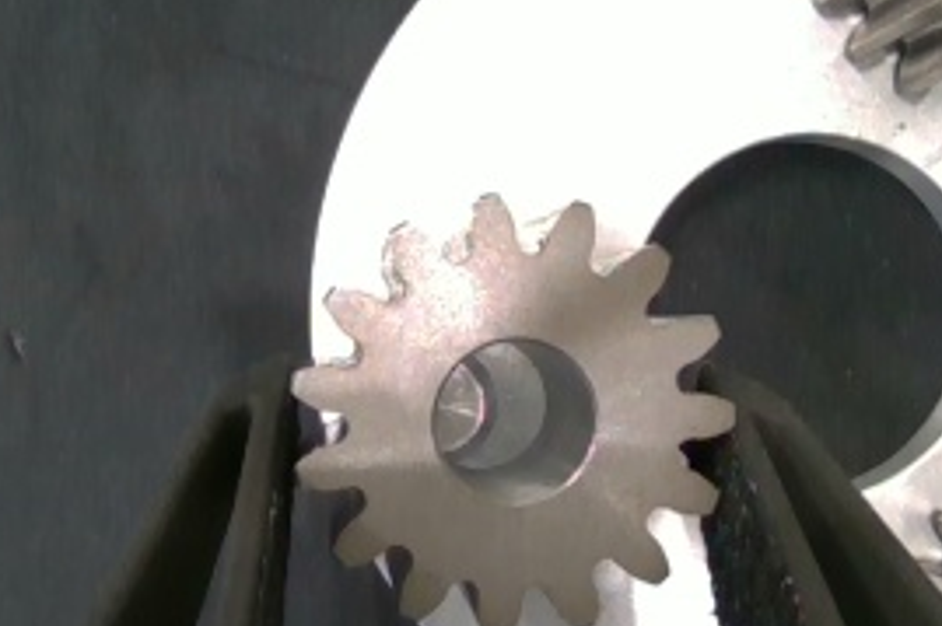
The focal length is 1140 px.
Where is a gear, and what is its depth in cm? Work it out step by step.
Location: (530, 487)
Opposite edges: (465, 583), (567, 209)
Apparent size = sqrt((567 - 465)**2 + (583 - 209)**2) = 388 px
Actual size ~ 3.5 cm
Depth = focal length * actual size / apparent size = 1140 * 3.5 / 388 = 10.3 cm
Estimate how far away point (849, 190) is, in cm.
16.2
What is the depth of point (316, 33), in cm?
15.9
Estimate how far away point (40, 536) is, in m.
0.165
